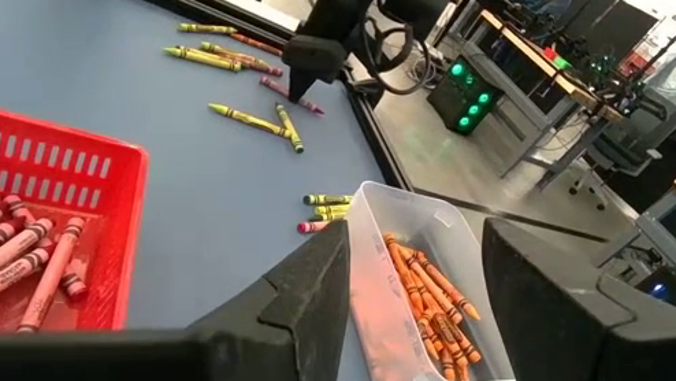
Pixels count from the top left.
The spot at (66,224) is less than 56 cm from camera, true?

yes

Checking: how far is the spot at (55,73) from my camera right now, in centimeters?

The camera is 39.6 cm from the spot at (55,73).

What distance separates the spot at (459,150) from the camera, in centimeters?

That's 335.4 cm.

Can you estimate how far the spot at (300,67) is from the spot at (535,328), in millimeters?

439 mm or so.

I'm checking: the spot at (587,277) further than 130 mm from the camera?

no

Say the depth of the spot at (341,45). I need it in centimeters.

Approximately 50.6 cm.

